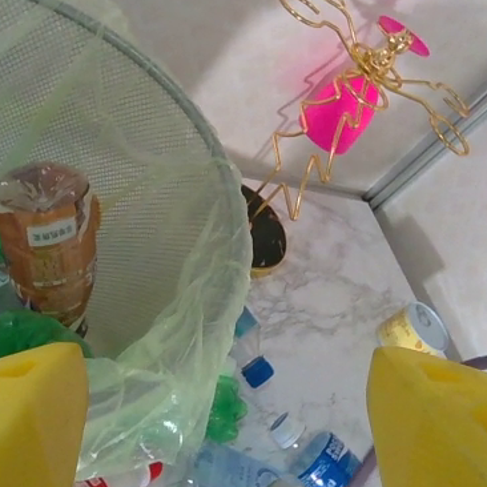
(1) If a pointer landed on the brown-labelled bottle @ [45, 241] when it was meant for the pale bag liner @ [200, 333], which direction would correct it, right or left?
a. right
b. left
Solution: a. right
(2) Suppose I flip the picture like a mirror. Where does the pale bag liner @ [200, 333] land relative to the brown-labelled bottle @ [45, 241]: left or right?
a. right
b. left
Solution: b. left
